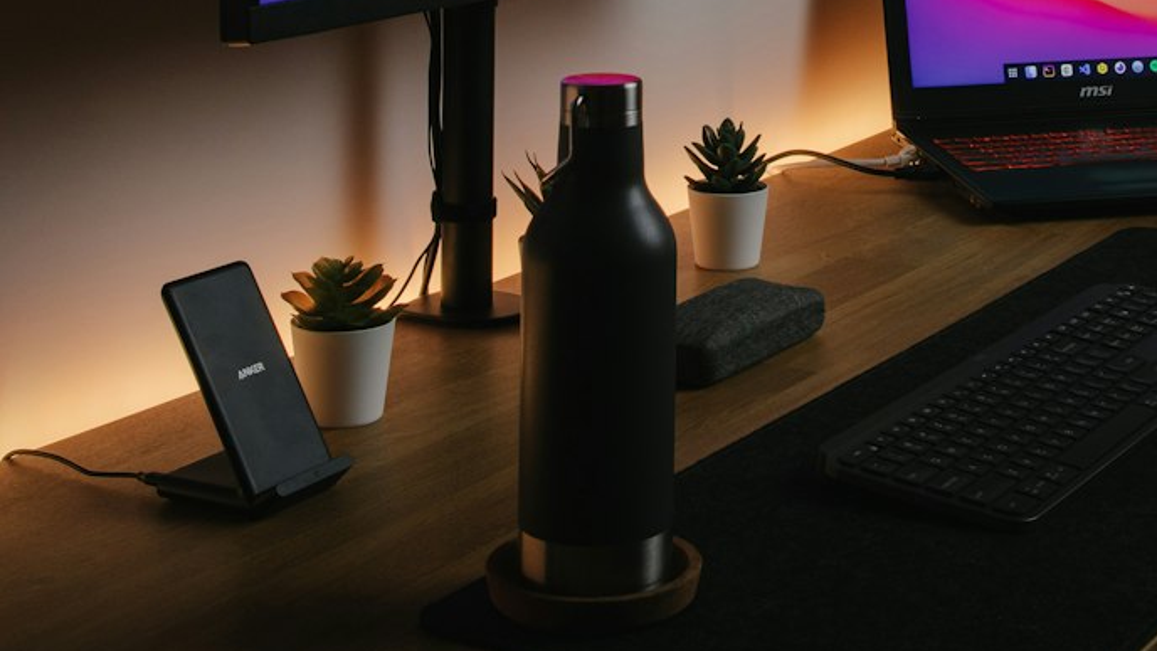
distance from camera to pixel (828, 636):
6 ft
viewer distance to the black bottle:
6 ft
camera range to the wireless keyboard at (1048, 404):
7 ft
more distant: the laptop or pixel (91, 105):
The laptop
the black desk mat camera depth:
6 ft
